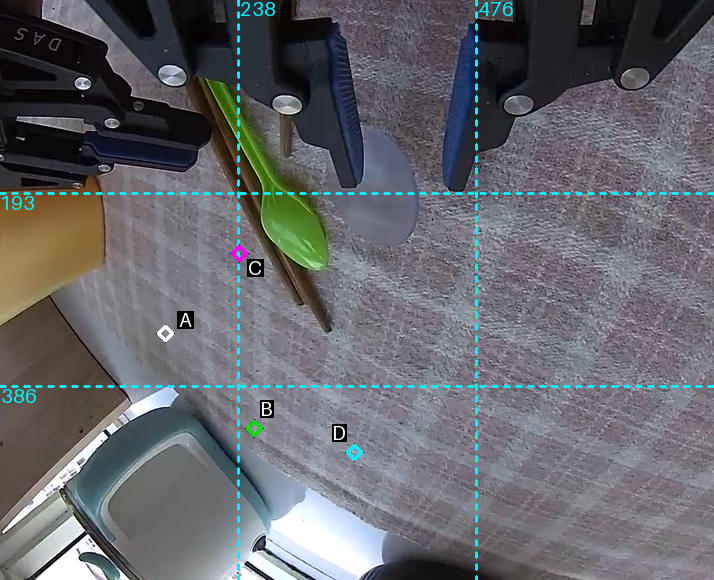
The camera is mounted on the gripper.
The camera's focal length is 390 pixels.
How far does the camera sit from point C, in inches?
7.7in.
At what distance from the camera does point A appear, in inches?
11.0in.
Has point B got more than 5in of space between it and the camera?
Yes.
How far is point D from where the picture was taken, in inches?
8.4in.
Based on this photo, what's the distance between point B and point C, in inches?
5.3in.
